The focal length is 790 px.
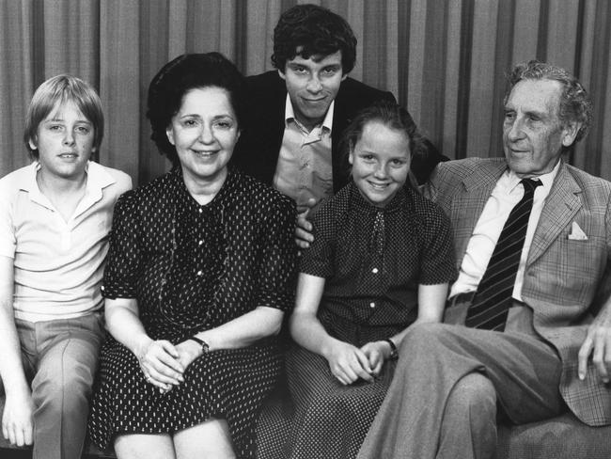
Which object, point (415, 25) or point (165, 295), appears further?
point (415, 25)

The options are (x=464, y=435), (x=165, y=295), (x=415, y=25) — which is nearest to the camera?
(x=464, y=435)

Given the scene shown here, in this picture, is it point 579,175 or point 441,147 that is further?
point 441,147

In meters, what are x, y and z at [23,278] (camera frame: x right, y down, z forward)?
(-0.80, 0.14, 2.23)

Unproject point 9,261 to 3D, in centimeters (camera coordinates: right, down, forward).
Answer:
(-83, 9, 220)

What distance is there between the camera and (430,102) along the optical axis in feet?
9.15

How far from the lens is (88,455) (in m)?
2.09

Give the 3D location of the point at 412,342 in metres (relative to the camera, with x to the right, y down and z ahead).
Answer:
(0.25, 0.27, 1.87)

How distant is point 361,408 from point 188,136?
0.83 metres

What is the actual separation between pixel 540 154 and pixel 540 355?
624mm

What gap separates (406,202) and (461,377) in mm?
609

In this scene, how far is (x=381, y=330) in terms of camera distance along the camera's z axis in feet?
7.22

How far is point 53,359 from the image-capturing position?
2.03 metres

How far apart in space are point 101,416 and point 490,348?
3.16 feet

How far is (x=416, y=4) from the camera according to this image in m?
2.71

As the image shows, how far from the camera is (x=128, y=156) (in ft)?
9.37

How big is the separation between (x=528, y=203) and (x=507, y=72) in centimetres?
55

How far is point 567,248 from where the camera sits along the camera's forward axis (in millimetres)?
2213

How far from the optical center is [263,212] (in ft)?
7.02

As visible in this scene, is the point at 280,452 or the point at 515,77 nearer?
the point at 280,452

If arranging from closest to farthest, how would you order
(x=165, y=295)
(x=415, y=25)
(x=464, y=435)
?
(x=464, y=435) < (x=165, y=295) < (x=415, y=25)

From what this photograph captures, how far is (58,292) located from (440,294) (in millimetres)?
1076

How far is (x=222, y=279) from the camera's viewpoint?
6.90ft
